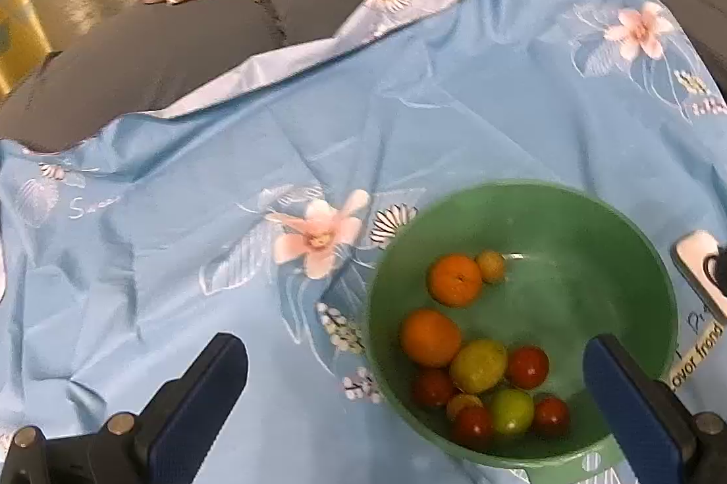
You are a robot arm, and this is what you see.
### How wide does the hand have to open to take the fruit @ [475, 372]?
around 4.3 cm

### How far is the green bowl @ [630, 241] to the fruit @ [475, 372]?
around 14.4 cm

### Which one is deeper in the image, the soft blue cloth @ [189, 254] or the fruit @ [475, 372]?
the soft blue cloth

